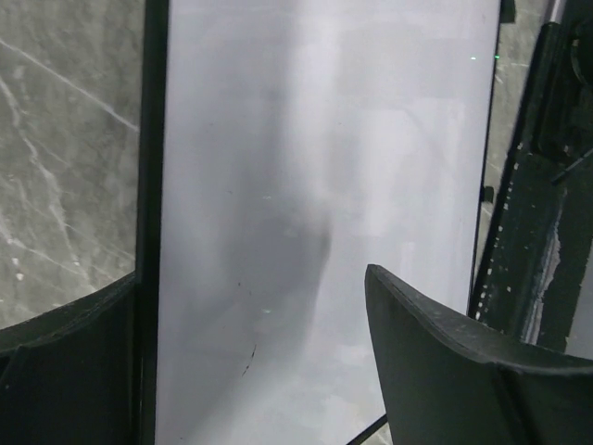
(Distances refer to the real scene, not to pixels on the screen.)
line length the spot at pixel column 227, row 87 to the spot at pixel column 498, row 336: 99 millimeters
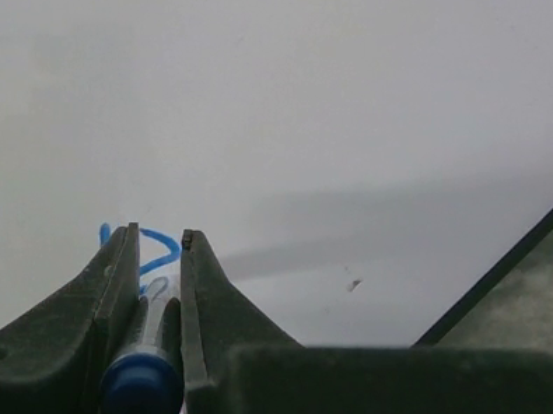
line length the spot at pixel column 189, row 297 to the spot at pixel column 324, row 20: 120 millimeters
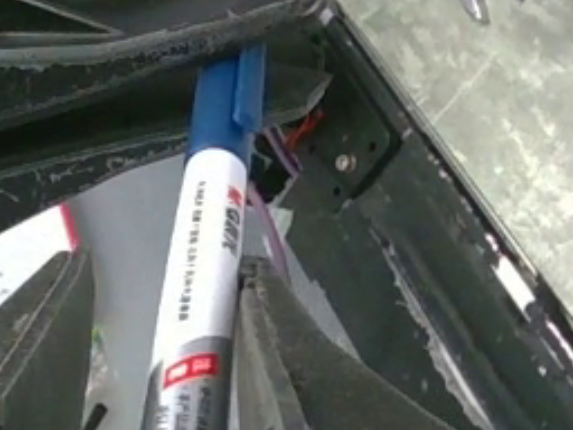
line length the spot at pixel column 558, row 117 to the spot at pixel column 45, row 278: 439 millimeters
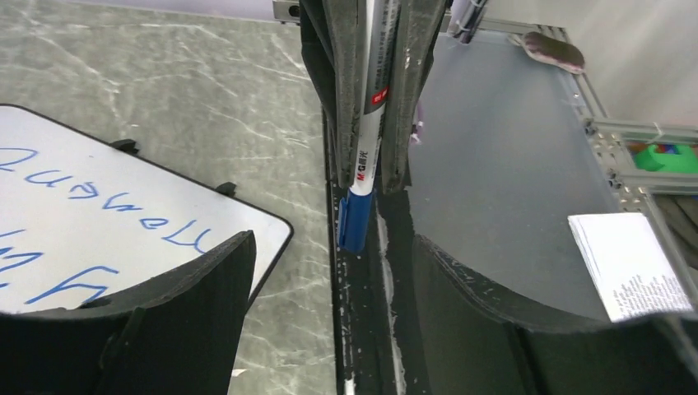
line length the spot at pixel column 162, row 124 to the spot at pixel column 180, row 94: 65 millimeters
